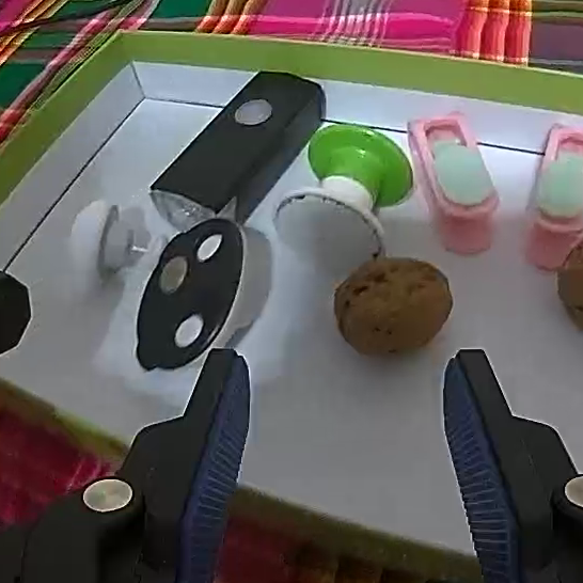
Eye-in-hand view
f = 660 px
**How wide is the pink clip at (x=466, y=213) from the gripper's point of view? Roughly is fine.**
2 centimetres

